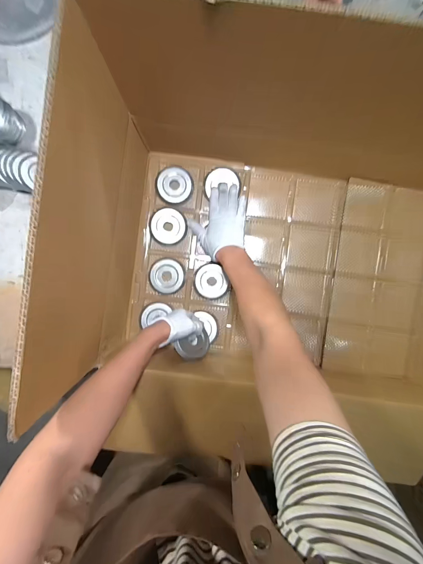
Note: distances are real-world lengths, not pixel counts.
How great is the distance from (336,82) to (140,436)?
0.90 metres

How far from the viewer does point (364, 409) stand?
551 mm

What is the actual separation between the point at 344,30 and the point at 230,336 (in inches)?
28.82

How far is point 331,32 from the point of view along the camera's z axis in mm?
609

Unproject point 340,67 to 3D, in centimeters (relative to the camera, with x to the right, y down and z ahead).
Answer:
(29.6, -49.1, 61.5)

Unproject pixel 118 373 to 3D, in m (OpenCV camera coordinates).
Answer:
(-0.130, 0.129, 0.378)

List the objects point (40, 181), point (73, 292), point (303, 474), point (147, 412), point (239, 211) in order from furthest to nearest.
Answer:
point (239, 211) → point (147, 412) → point (73, 292) → point (40, 181) → point (303, 474)

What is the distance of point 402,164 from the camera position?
0.53 metres

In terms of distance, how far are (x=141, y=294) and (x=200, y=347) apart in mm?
183

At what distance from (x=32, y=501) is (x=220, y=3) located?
0.51m

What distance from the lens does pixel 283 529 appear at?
0.20 meters

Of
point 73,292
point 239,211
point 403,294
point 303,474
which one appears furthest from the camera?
point 403,294

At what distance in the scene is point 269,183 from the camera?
0.64m

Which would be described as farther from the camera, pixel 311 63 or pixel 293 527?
pixel 311 63

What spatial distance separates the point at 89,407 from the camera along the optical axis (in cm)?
34.0

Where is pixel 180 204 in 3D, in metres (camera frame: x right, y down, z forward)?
(-0.072, -0.179, 0.620)

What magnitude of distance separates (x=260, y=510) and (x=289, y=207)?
557mm

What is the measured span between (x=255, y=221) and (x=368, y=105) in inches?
13.52

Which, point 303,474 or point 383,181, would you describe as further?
point 383,181

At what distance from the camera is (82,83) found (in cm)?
30.2

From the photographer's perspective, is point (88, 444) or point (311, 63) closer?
point (88, 444)

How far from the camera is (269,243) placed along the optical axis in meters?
0.63

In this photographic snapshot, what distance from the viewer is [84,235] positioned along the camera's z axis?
1.323 ft
